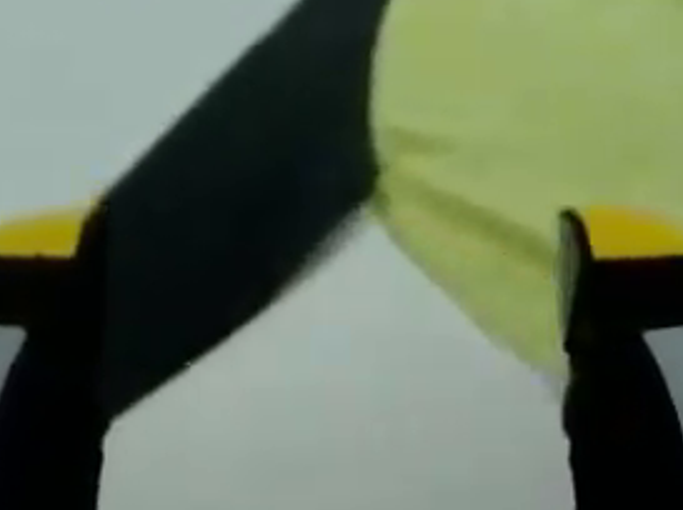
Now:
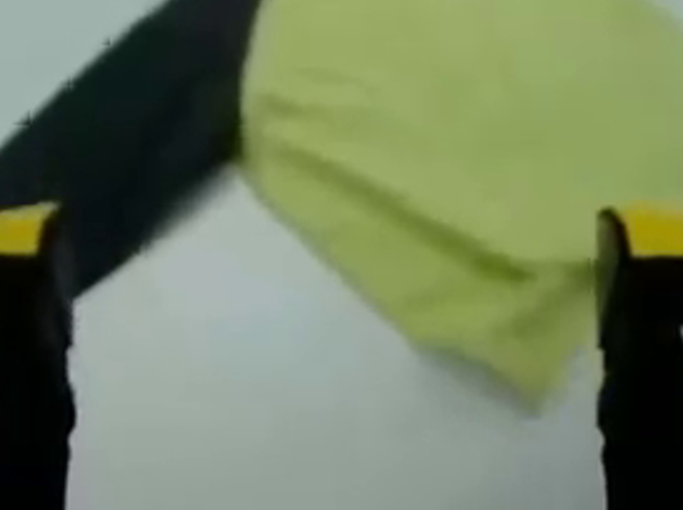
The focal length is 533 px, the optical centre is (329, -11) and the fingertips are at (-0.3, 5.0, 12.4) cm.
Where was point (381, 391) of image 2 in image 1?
[514, 427]
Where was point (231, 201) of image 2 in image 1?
[366, 243]
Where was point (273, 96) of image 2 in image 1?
[399, 127]
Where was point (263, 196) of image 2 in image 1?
[397, 237]
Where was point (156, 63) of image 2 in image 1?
[277, 93]
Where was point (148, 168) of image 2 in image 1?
[277, 208]
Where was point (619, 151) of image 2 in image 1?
out of view
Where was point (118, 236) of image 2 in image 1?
[253, 282]
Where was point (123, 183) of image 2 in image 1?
[252, 224]
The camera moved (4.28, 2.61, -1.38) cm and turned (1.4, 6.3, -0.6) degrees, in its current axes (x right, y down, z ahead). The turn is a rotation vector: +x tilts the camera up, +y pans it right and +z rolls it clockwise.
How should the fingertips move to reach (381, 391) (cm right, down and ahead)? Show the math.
Same point in image 1: (514, 427)
Lens distortion: too large to triangulate
Estimated depth ≈ 19.7 cm
Right of the camera ≈ 2.4 cm
Down from the camera ≈ 18.9 cm
From the fingertips = (right, down, depth) - fingertips = (2.4, 18.9, 19.7) - (-0.3, 5.0, 12.4) = (2.7, 13.9, 7.3) cm
Is that point where the fingertips would close? no
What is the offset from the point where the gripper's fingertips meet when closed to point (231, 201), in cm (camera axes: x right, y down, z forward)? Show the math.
Same point in image 1: (366, 243)
Lens distortion: too large to triangulate
Estimated depth ≈ 27.6 cm
Right of the camera ≈ -5.5 cm
Down from the camera ≈ 11.8 cm
From the fingertips = (right, down, depth) - fingertips = (-5.5, 11.8, 27.6) - (-0.3, 5.0, 12.4) = (-5.2, 6.8, 15.2) cm
Is that point where the fingertips would close? no
